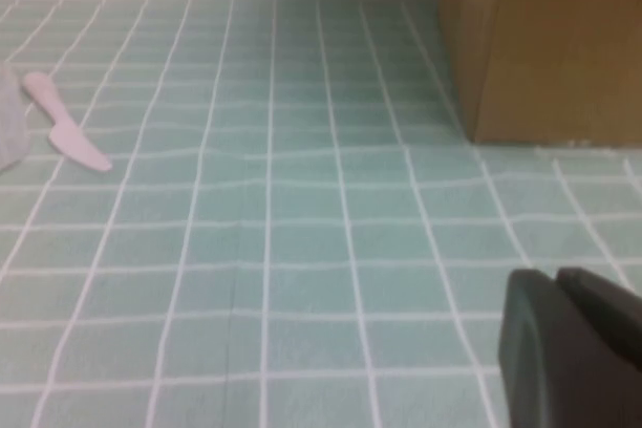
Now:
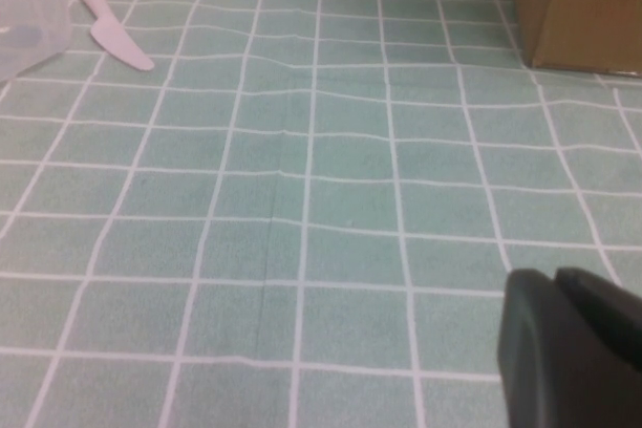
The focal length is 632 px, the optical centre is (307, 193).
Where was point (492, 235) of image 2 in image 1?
[448, 310]
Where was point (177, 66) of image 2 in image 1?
[135, 165]
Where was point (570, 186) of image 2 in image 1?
[518, 255]
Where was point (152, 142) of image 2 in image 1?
[111, 242]
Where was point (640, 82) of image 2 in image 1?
[578, 152]
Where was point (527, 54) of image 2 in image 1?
[469, 131]
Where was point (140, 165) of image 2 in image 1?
[99, 266]
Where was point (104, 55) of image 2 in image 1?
[62, 158]
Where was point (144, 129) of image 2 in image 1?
[103, 229]
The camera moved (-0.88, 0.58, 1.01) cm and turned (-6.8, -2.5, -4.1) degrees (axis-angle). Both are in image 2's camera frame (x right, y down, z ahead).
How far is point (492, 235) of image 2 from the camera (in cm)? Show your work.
In image 1: (448, 310)
Lens distortion: small
With the camera's turn undone = (448, 310) rotated by (6.8, 2.5, 4.1) degrees = (469, 245)
Disparity in x = 469 - 492 = -23 px
Pixels from centre = 469 - 307 = 162 px
Depth = (focal length × move right - pixels from centre × move ahead) / disparity = (632 × (-0.88) - 162 × 1.01) / (-23) = (-556.16 - 163.62) / (-23) = -719.78 / (-23) = 31.3 cm
